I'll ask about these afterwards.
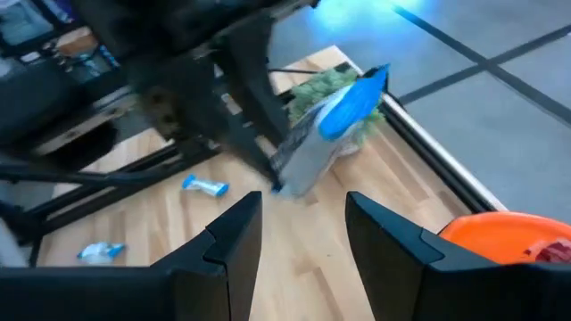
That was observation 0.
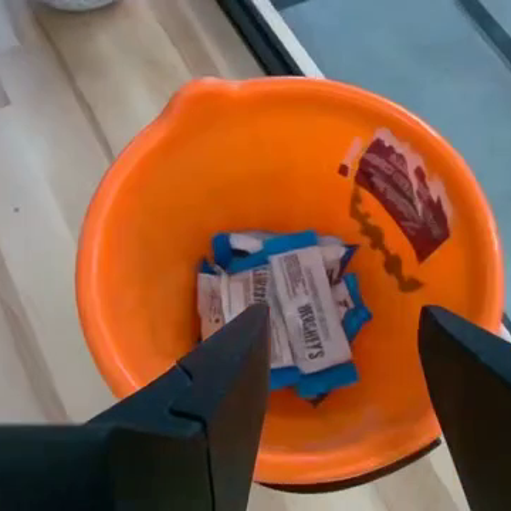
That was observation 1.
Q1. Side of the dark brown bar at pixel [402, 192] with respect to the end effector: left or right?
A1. right

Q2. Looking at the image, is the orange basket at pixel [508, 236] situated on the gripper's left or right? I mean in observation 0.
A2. right

